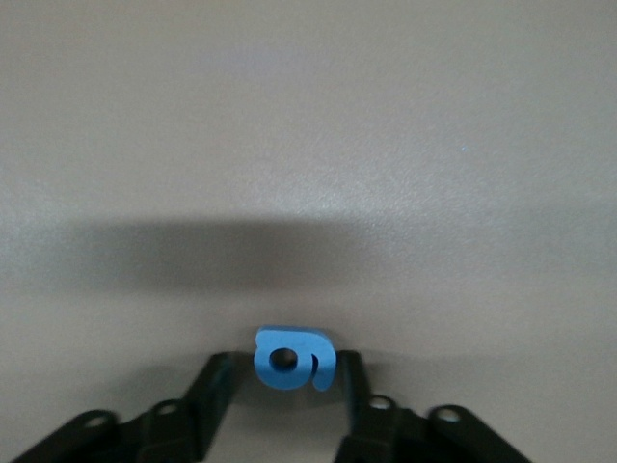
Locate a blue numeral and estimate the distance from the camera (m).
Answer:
(294, 359), 0.154 m

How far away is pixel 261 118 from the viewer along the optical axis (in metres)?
0.154

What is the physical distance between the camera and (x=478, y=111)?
0.156 metres

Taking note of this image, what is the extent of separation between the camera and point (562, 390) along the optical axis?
158 millimetres

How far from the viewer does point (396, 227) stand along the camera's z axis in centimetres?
15.6

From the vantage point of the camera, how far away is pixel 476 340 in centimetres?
15.7

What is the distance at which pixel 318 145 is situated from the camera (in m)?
0.155

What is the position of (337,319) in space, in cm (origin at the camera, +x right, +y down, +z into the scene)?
(1.1, 3.6, 15.6)

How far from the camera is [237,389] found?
0.514 feet

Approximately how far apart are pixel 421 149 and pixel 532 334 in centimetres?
9.2

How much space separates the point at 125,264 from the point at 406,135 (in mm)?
129

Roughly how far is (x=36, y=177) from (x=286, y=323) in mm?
121

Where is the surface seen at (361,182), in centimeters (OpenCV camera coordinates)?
(2.1, -2.1, 15.6)

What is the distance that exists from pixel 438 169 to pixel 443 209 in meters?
0.017

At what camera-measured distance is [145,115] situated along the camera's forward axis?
15.4 centimetres
